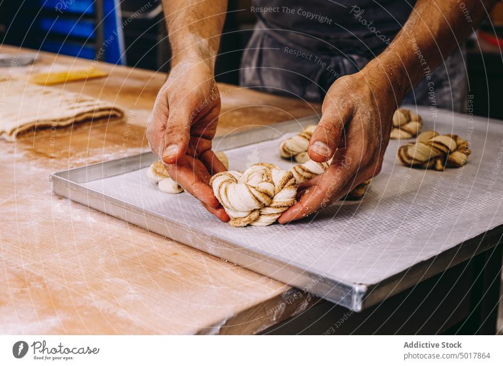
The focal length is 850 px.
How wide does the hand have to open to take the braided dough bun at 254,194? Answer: approximately 8.6 centimetres
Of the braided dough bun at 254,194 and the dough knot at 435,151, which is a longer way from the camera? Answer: the dough knot
